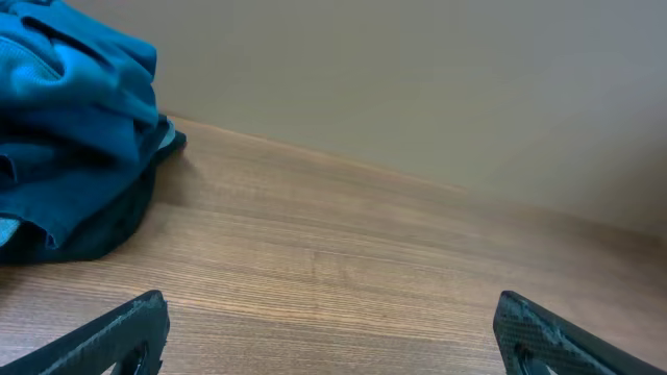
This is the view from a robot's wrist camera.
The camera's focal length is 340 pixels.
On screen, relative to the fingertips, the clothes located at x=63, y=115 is higher.
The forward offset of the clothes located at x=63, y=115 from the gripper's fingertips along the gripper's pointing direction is 6.7 in.
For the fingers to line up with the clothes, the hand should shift 7.7 in to the left.
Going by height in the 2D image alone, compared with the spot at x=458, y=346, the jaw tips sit higher.
